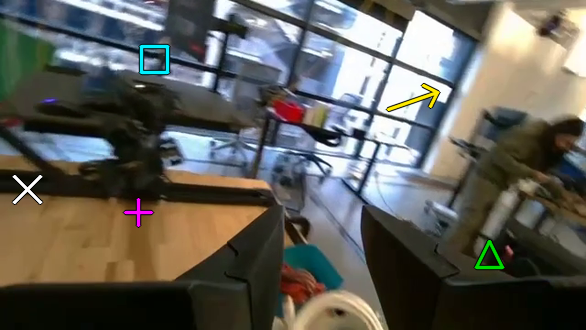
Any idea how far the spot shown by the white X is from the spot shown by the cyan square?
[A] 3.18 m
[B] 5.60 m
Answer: [A] 3.18 m
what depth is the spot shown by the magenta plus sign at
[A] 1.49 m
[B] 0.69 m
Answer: [B] 0.69 m
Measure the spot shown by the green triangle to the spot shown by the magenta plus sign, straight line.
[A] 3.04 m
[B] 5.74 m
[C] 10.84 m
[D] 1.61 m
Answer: [A] 3.04 m
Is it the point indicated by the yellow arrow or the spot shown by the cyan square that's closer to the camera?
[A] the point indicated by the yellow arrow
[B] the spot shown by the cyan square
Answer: [B] the spot shown by the cyan square
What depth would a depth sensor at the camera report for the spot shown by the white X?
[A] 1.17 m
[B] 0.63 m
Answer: [B] 0.63 m
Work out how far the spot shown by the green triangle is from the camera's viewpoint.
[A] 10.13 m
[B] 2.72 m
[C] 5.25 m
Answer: [B] 2.72 m
